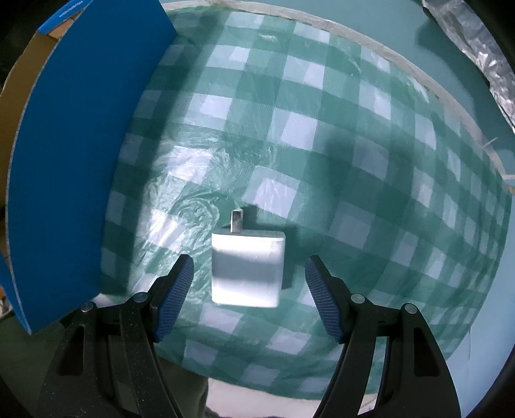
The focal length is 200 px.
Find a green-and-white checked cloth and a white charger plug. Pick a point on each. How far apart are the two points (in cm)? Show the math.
Green-and-white checked cloth: at (322, 128), depth ≈ 13.8 cm
White charger plug: at (246, 267), depth ≈ 12.1 cm
Gap in the image plane ≈ 11.4 cm
Depth gap = 13.8 − 12.1 = 1.7 cm
Distance = √(gap in the image plane² + depth gap²) = √(11.4² + 1.7²) = 11.5 cm
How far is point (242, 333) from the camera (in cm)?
15.1
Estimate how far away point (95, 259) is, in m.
0.148
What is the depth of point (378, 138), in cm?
13.4
